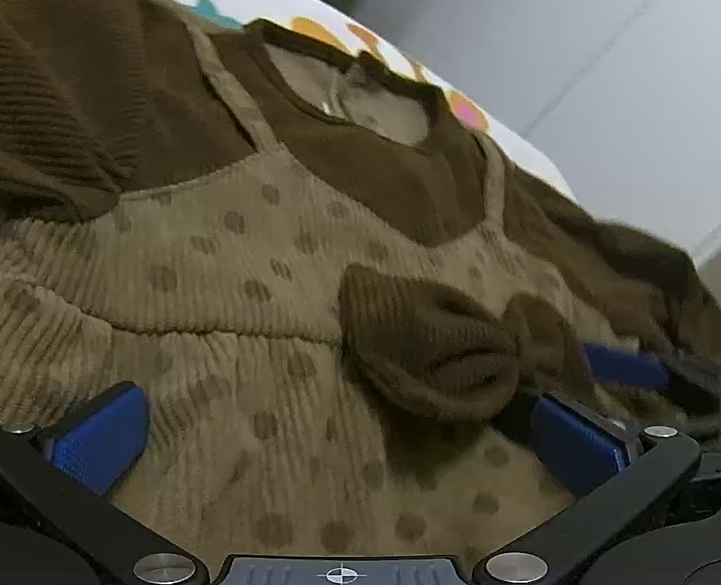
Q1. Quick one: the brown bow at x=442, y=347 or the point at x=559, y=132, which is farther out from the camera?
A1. the point at x=559, y=132

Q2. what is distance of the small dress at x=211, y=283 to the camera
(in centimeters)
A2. 18.0 centimetres

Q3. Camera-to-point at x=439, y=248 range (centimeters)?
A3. 27.0 centimetres

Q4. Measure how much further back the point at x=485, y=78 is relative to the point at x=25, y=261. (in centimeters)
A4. 95.0 centimetres

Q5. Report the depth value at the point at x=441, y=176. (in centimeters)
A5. 31.3 centimetres

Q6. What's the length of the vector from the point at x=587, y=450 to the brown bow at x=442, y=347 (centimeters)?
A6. 9.4 centimetres

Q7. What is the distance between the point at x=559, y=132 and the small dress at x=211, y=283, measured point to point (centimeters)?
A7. 90.1 centimetres

